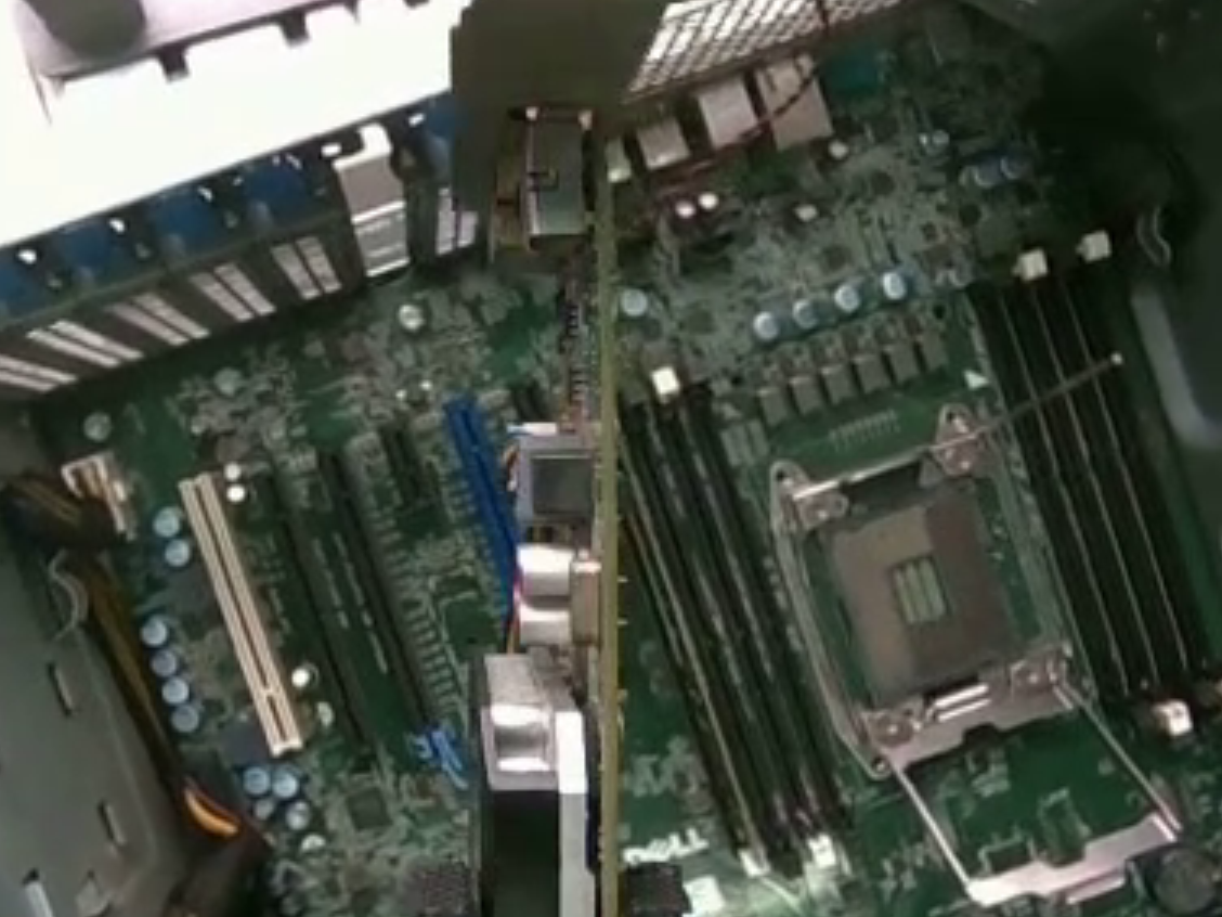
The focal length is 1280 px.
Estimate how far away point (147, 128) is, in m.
0.238
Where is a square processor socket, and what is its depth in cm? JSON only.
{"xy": [918, 586], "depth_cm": 39.3}
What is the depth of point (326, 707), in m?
0.389
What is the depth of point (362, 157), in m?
0.280
